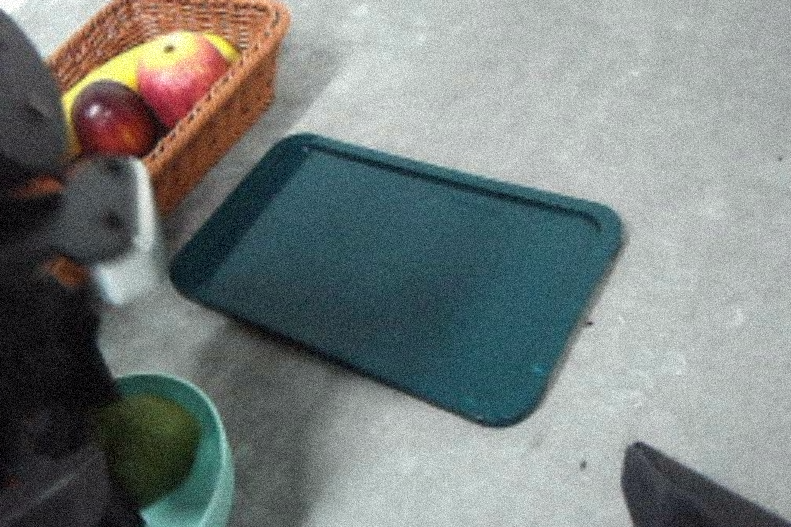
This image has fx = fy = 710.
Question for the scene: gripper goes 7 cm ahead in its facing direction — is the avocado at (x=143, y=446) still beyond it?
yes
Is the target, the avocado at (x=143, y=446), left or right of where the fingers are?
left
